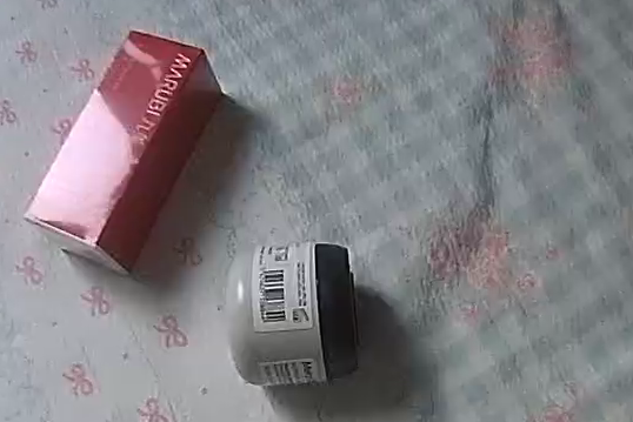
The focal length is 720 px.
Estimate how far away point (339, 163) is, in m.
0.33
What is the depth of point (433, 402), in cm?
29.7
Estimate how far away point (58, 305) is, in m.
0.33
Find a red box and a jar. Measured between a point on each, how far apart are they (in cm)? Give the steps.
Red box: at (131, 148), depth ≈ 30.8 cm
Jar: at (292, 313), depth ≈ 26.6 cm
Difference across the image ≈ 9.8 cm
Depth difference = 30.8 − 26.6 = 4.2 cm
Distance = √(difference across the image² + depth difference²) = √(9.8² + 4.2²) = 10.7 cm
